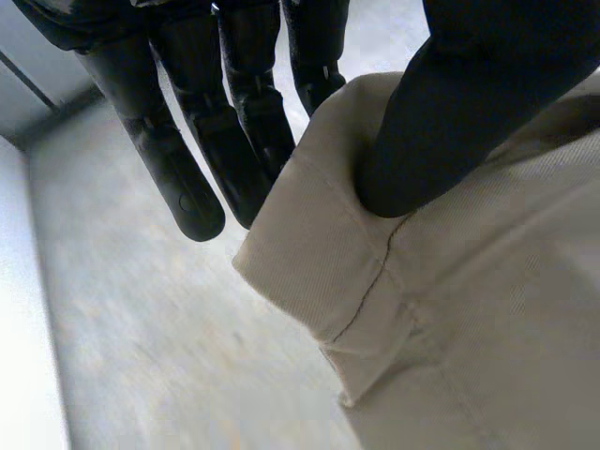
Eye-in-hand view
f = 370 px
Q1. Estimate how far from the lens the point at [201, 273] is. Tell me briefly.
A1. In camera coordinates, the point at [201, 273] has a depth of 26.3 in.

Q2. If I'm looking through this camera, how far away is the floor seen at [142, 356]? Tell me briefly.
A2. The depth of the floor seen at [142, 356] is 24.0 in.

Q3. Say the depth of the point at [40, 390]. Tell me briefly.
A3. The camera sees the point at [40, 390] at a depth of 22.4 in.

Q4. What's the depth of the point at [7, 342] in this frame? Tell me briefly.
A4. In this image, the depth of the point at [7, 342] is roughly 22.5 in.

